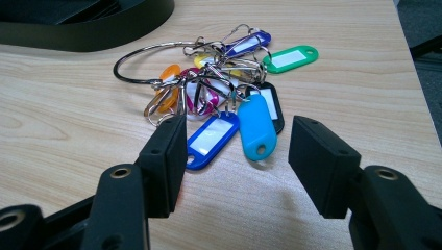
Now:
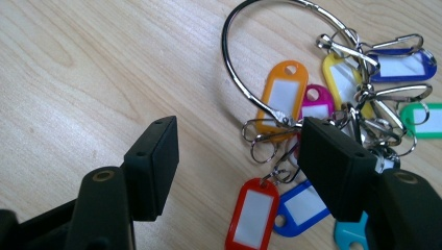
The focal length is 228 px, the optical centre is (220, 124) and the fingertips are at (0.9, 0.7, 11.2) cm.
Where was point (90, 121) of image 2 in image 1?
[28, 151]
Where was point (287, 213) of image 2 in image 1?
[193, 151]
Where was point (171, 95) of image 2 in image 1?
[91, 116]
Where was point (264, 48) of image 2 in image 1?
[154, 71]
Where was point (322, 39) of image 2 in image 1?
[185, 49]
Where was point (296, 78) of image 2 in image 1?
[173, 71]
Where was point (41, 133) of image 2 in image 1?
out of view
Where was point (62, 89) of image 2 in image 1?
[10, 141]
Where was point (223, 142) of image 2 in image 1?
[131, 127]
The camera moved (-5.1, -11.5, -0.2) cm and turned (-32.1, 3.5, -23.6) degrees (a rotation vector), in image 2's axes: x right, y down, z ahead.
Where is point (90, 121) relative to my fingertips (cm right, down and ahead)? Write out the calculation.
Match in image 1: (28, 151)
Lens distortion: small
Corrected for the turn = (28, 151) rotated by (32.1, -3.5, 23.6) degrees = (-7, -97)
Disparity in y = -97 - 121 = -218 px
Pixels from centre = -97 - 124 = -221 px
Depth = (focal length * move down - pixels from centre * move ahead) / disparity = (228 * (-11.5) - (-221) * (-0.2)) / (-218) = (-2622 - 44.2) / (-218) = -2666.2 / (-218) = 12.2 cm
Right of the camera = (x - centre x) * depth / focal length = (90 - 220) * 12.2 / 228 = -7.0 cm
Down from the camera = (y - centre y) * depth / focal length = (121 - 124) * 12.2 / 228 = -0.2 cm
From the fingertips = (right, down, depth) - fingertips = (-7.0, -0.2, 12.2) - (0.9, 0.7, 11.2) = (-7.9, -0.9, 1.0) cm
Between the fingers? no
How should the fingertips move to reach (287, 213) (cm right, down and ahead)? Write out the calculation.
Match in image 1: (193, 151)
Lens distortion: small
Corrected for the turn = (193, 151) rotated by (32.1, -3.5, 23.6) degrees = (194, 1)
Disparity in y = 1 - 213 = -212 px
Pixels from centre = 1 - 124 = -123 px
Depth = (focal length * move down - pixels from centre * move ahead) / disparity = (228 * (-11.5) - (-123) * (-0.2)) / (-212) = (-2622 - 24.6) / (-212) = -2646.6 / (-212) = 12.5 cm
Right of the camera = (x - centre x) * depth / focal length = (287 - 220) * 12.5 / 228 = 3.7 cm
Down from the camera = (y - centre y) * depth / focal length = (213 - 124) * 12.5 / 228 = 4.9 cm
From the fingertips = (right, down, depth) - fingertips = (3.7, 4.9, 12.5) - (0.9, 0.7, 11.2) = (2.8, 4.2, 1.3) cm
Between the fingers? no
